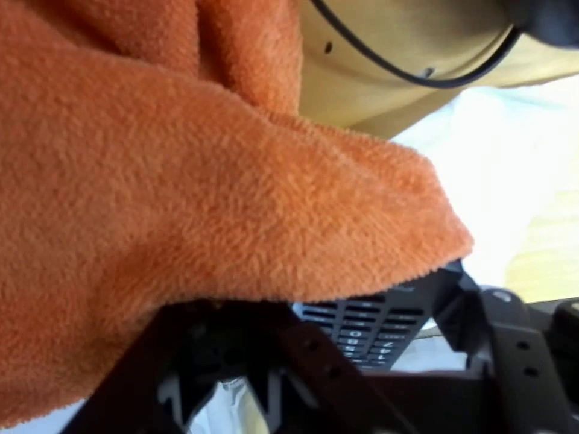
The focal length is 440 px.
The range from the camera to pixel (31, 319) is 117 mm.
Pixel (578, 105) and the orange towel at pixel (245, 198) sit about 169 mm from each other.
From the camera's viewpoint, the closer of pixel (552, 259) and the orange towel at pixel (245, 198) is the orange towel at pixel (245, 198).
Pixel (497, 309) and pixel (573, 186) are 157 mm apart.
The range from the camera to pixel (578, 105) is 199 mm.
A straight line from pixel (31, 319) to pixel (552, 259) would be 284 mm long.
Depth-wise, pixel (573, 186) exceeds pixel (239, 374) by 116 mm.
